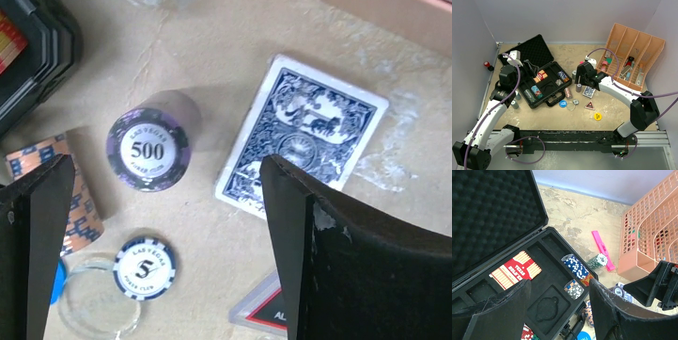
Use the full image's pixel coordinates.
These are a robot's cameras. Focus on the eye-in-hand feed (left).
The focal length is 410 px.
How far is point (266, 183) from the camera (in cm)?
14.5
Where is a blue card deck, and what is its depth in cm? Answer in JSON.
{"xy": [301, 134], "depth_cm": 22.5}
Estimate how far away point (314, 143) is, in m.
0.22
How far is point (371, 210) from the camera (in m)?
0.09
